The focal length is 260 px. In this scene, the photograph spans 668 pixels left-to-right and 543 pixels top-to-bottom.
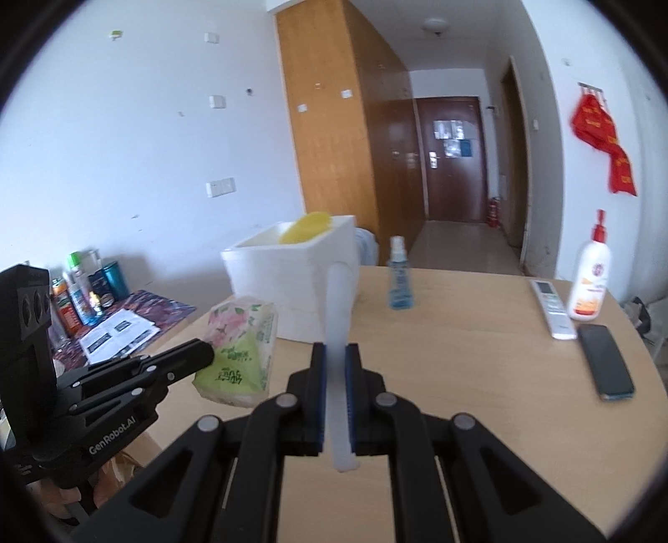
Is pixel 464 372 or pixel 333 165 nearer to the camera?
pixel 464 372

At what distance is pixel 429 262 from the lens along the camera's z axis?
2.435 m

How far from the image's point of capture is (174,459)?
48mm

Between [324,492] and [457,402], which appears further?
[457,402]

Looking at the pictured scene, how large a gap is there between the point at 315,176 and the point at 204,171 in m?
0.872

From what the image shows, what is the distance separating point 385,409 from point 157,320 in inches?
26.23

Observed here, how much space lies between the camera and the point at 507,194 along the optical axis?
2.528 m

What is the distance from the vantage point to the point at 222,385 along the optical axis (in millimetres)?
146

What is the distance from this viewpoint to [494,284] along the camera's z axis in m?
0.466

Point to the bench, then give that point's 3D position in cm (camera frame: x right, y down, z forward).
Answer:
(480,376), at (18.7, 11.8, 27.5)

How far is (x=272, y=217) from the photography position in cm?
163.3

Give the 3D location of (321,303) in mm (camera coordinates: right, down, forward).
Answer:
(-18, 26, 357)

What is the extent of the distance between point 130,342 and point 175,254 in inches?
27.78

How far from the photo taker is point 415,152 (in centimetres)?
297.3

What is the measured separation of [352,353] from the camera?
110 millimetres

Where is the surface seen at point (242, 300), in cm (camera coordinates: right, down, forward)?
(-6.8, 1.1, 18.0)

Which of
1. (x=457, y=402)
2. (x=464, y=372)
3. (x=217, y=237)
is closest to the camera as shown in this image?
(x=457, y=402)

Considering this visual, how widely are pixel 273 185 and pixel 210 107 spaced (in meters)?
0.700
